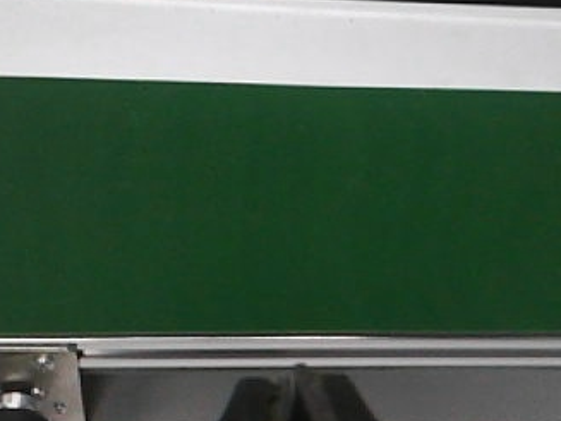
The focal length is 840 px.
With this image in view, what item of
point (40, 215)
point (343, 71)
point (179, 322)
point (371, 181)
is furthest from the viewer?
point (343, 71)

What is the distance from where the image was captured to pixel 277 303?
0.334 meters

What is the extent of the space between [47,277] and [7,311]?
0.021 m

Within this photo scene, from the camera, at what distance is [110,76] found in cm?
52.1

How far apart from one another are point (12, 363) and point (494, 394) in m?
0.218

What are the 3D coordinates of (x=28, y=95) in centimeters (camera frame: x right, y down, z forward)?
(-12.0, -5.4, 40.4)

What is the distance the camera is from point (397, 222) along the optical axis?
36.8 centimetres

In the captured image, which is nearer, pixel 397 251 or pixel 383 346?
pixel 383 346

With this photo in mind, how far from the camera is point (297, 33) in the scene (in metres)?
0.565

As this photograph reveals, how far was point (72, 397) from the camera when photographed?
340 mm

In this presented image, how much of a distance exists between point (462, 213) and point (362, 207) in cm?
4.4

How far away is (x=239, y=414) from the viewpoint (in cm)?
10.5

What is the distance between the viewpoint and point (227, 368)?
334mm

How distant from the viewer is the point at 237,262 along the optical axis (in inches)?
13.64

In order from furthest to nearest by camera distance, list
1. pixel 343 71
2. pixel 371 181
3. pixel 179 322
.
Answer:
pixel 343 71 > pixel 371 181 > pixel 179 322

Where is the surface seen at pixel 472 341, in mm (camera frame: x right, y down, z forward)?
(76, 52, 332)

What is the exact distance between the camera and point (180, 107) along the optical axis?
1.335 feet

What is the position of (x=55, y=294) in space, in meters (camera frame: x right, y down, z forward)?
(-0.088, 0.033, 0.329)

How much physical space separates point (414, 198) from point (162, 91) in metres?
0.134

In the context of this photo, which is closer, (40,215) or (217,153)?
(40,215)

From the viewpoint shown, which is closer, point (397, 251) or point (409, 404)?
point (397, 251)

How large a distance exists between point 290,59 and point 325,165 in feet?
0.578

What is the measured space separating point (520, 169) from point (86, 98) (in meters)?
0.208
